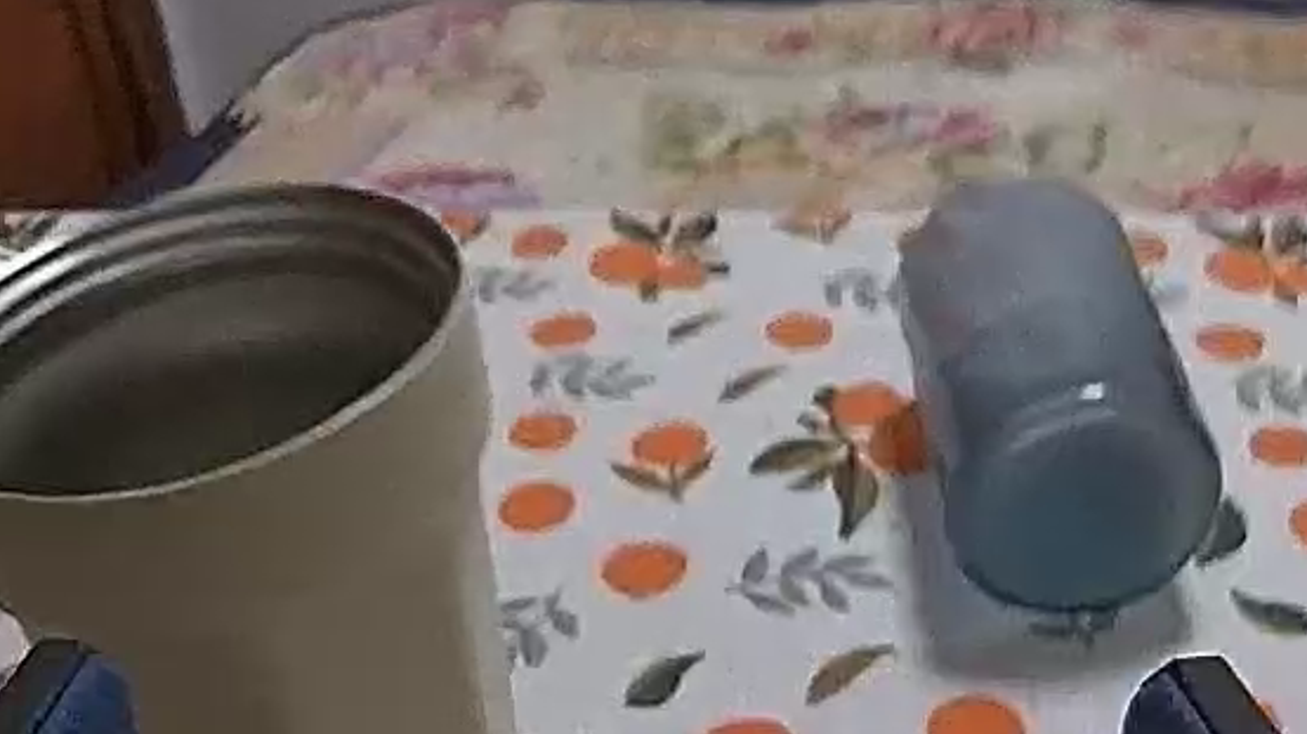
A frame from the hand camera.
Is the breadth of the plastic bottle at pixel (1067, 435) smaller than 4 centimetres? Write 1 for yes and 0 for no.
0
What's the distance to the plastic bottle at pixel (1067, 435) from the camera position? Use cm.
~29.2 centimetres.
